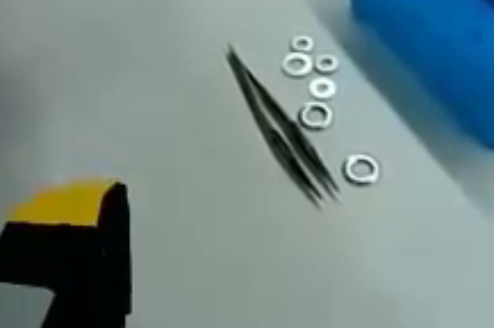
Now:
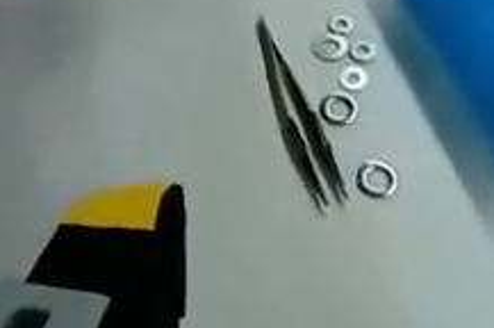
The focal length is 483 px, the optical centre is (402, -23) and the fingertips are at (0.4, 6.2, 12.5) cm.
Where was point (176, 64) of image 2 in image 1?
[158, 100]
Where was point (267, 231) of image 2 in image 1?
[267, 229]
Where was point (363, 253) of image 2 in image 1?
[357, 237]
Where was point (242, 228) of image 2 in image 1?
[247, 232]
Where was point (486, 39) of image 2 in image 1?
[435, 35]
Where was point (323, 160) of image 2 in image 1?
[310, 161]
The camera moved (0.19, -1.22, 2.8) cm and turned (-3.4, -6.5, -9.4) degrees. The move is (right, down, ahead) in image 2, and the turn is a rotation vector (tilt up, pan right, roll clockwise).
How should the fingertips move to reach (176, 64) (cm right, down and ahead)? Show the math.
Match in image 1: (158, 100)
Lens distortion: too large to triangulate
Depth by eye ≈ 23.9 cm
Right of the camera ≈ -12.3 cm
Down from the camera ≈ 4.7 cm
From the fingertips = (right, down, depth) - fingertips = (-12.3, 4.7, 23.9) - (0.4, 6.2, 12.5) = (-12.7, -1.5, 11.4) cm
Would the fingertips close on that exact spot? no
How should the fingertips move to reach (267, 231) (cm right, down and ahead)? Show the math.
Match in image 1: (267, 229)
Lens distortion: large, but it mostly cancels out here
With the camera's turn undone = (267, 229) rotated by (3.4, 6.5, 9.4) degrees = (293, 168)
Disparity in y = 168 - 231 = -63 px
Pixels from centre = 168 - (-23) = 191 px
Depth = (focal length × move down - pixels from centre × move ahead) / disparity = (483 × (-1.22) - 191 × 2.8) / (-63) = (-589.26 - 534.8) / (-63) = -1124.06 / (-63) = 17.8 cm
Right of the camera ≈ -5.7 cm
Down from the camera ≈ 10.7 cm
From the fingertips = (right, down, depth) - fingertips = (-5.7, 10.7, 17.8) - (0.4, 6.2, 12.5) = (-6.1, 4.5, 5.3) cm
Would the fingertips close on that exact spot? no
